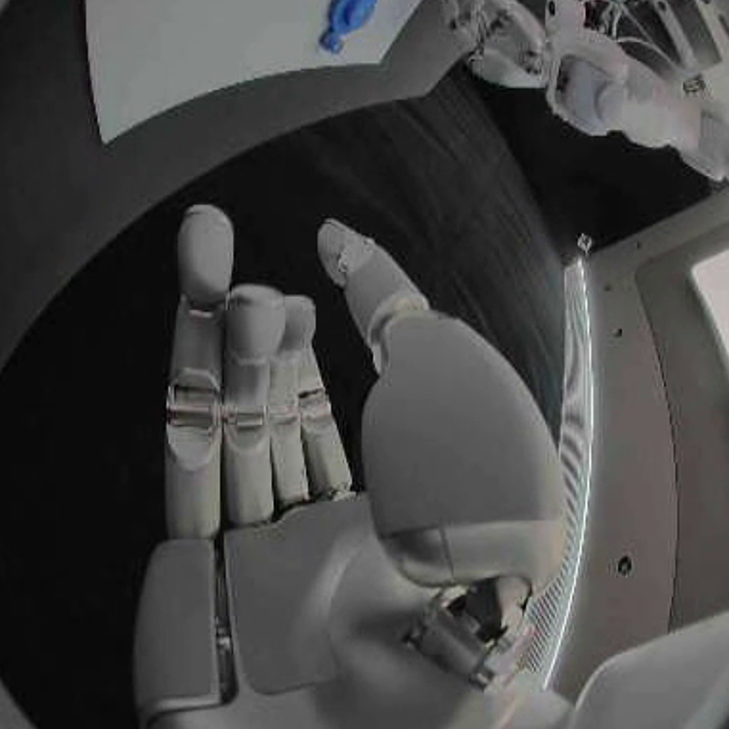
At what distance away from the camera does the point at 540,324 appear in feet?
5.83

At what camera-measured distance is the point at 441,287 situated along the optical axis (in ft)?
3.42

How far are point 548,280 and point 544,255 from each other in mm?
252

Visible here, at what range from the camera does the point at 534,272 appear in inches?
74.94

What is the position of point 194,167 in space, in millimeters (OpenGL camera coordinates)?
(-186, 171, -210)

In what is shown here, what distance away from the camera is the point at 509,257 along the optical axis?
1.59 m

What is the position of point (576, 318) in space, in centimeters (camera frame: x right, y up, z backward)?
(236.6, 37.4, -229.6)

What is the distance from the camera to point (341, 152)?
0.84m

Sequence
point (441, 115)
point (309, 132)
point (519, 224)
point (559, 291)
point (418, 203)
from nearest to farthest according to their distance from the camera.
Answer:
1. point (309, 132)
2. point (418, 203)
3. point (441, 115)
4. point (519, 224)
5. point (559, 291)

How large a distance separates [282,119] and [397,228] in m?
0.73

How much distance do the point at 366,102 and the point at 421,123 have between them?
112.6cm

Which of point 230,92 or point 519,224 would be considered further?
point 519,224

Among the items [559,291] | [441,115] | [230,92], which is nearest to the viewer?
[230,92]

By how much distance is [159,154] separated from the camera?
15.7 cm

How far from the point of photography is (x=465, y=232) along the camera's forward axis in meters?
1.26

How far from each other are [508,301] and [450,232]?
22.76 inches

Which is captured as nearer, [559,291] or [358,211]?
[358,211]

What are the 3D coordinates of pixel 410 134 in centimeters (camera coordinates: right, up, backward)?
(24.9, 95.4, -112.4)

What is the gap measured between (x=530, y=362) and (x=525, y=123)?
2.38 metres

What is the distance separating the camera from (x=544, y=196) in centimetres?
251.1

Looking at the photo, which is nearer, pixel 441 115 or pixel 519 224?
pixel 441 115

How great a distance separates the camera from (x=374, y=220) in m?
0.88

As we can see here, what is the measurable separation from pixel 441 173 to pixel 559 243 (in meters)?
2.72
